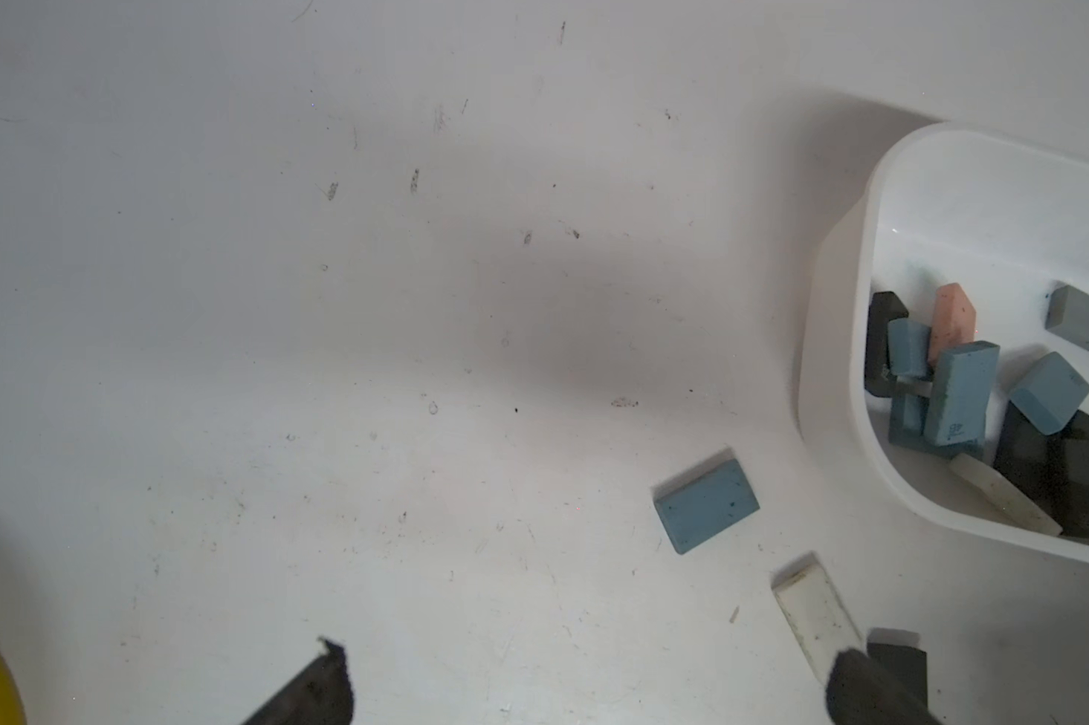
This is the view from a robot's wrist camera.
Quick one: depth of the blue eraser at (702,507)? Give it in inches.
Close to 9.2 in.

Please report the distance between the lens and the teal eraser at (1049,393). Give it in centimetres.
24.9 cm from the camera.

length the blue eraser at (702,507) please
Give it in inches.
My estimate is 1.8 in.

